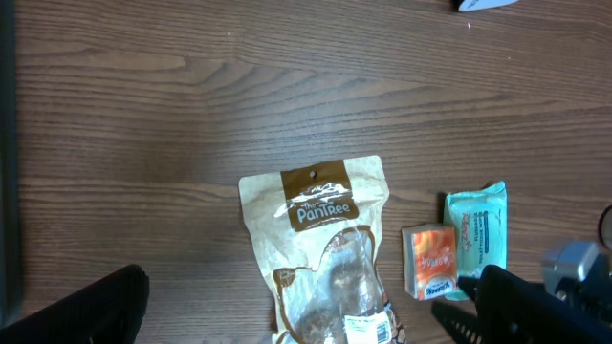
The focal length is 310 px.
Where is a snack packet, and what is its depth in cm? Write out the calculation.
Pixel: (311, 205)
Edge pixels: (259, 267), (376, 250)
Size in the image = √((376 − 259)² + (267 − 250)²) = 118 px
Actual size ≈ 12.6 cm
Depth = focal length × actual size ÷ size in the image = 310 × 12.6 ÷ 118 = 33.1 cm
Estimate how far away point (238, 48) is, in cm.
30.9
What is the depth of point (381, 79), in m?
0.340
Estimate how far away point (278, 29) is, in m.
0.316
